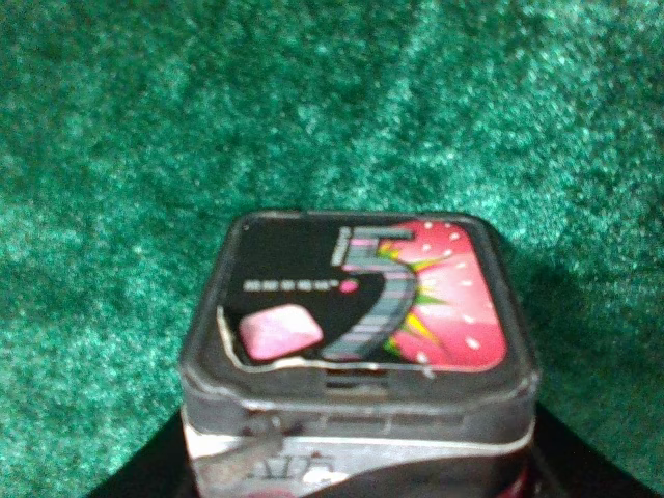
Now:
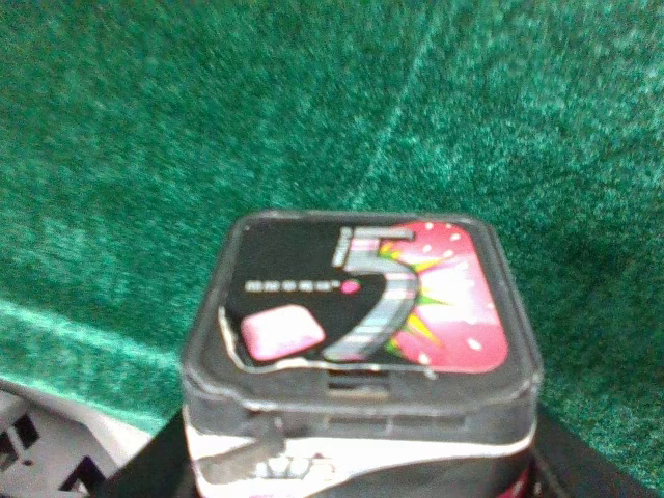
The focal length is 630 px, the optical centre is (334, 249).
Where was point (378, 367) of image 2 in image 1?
moved
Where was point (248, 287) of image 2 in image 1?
moved
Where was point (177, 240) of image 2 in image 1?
out of view
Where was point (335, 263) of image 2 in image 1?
moved
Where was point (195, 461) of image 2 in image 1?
on the gripper
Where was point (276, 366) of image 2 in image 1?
moved
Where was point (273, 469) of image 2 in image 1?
moved
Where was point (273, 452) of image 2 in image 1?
moved
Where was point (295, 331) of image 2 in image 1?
moved
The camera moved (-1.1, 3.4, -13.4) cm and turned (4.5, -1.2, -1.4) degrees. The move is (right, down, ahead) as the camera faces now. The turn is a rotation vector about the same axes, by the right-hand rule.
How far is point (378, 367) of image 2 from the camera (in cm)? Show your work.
In image 1: it moved, so can't triangulate
Estimated depth ~ 7.2 cm
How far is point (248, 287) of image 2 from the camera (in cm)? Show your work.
In image 1: it moved, so can't triangulate
Estimated depth ~ 8.3 cm
